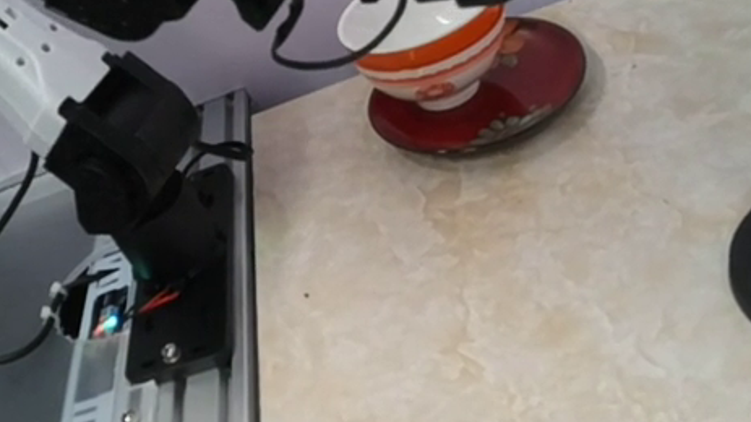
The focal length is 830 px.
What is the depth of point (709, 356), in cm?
36.8
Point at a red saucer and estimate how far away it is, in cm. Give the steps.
Position in the image: (532, 83)
Edge pixels: (392, 143), (583, 48)
Size in pixels = sqrt((583 - 392)**2 + (143 - 48)**2) = 213 px
Real size ~ 15.1 cm
Depth = focal length * real size / size in pixels = 830 * 15.1 / 213 = 58.8 cm
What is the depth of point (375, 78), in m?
0.557
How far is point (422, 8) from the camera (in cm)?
59.7
